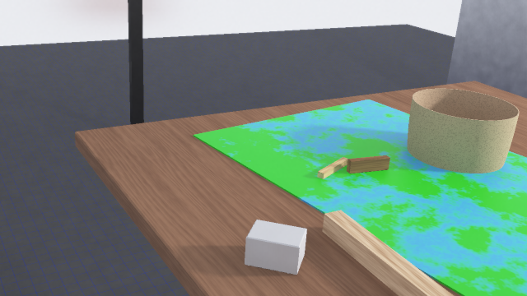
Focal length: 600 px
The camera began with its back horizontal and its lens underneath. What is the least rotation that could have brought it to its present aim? 68°
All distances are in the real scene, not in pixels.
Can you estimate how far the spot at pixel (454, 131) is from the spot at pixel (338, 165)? 176 mm
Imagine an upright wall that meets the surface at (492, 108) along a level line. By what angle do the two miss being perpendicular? 89°
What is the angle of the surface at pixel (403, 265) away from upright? 90°
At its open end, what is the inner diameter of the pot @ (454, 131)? 157 mm
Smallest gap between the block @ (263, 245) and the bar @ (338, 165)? 202 mm
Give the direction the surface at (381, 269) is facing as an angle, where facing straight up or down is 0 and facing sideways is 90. 90°
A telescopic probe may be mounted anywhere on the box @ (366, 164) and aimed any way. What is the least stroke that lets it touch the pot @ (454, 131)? 68 mm
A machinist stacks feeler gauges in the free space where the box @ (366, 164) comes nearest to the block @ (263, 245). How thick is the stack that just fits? 235 mm
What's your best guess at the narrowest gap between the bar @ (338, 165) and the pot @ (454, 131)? 116 mm
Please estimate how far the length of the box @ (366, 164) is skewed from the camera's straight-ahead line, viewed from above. 68°
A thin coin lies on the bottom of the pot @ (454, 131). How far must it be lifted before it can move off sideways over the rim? 82 mm
